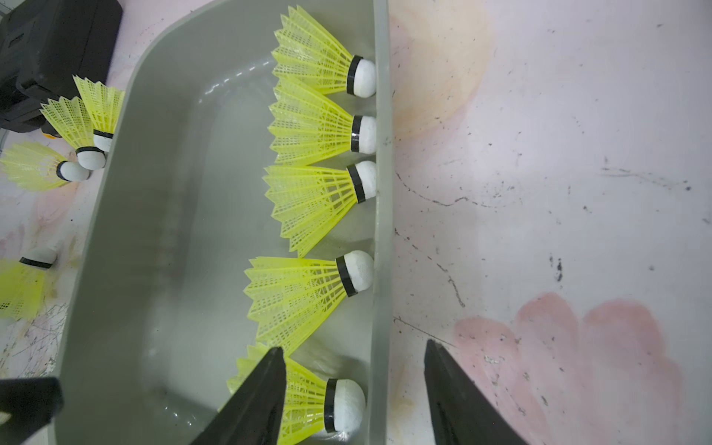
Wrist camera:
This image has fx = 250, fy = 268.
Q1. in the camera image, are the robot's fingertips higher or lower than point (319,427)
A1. higher

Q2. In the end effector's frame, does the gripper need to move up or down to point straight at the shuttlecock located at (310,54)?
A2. up

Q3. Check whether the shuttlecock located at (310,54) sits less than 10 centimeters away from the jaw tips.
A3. no

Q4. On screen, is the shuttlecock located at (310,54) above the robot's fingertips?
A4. yes

